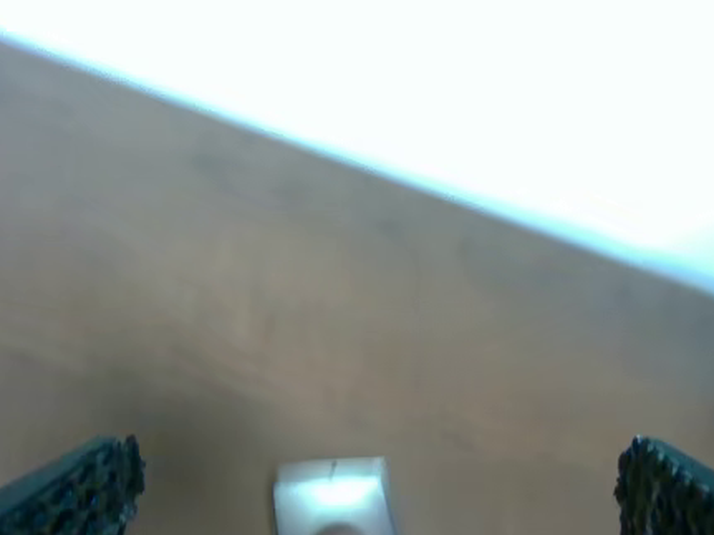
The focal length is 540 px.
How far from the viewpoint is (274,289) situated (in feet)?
1.455

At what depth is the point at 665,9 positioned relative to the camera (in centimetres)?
52.5

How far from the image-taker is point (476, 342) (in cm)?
49.8

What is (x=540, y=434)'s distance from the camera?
447 millimetres

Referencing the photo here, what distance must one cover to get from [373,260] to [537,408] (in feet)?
0.663

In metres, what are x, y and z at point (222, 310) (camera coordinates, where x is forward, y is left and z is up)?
(0.409, 0.100, -0.033)

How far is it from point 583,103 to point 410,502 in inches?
18.73

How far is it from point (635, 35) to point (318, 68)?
331mm

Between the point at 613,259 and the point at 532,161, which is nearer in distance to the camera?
the point at 532,161

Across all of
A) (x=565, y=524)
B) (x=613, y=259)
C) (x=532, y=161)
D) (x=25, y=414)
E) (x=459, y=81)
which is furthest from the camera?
(x=613, y=259)

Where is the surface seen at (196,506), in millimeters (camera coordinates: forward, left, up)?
(305, 91, -135)

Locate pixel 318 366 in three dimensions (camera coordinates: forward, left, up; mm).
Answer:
(407, 28, -75)

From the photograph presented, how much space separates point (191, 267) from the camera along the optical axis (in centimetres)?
42.6

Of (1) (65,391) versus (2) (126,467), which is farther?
(1) (65,391)

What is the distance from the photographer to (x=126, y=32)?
0.542 meters

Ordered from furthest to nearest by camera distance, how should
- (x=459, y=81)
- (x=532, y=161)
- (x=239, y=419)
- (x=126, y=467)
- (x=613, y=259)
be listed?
(x=613, y=259) → (x=532, y=161) → (x=459, y=81) → (x=239, y=419) → (x=126, y=467)

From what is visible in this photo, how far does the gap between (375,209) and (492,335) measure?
0.603 ft

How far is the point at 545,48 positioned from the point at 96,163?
1.474 feet

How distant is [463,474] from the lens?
1.280ft

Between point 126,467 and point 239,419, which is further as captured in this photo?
point 239,419

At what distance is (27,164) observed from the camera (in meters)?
0.433

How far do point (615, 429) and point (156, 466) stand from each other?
15.80 inches

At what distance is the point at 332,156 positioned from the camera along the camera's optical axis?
62.2cm
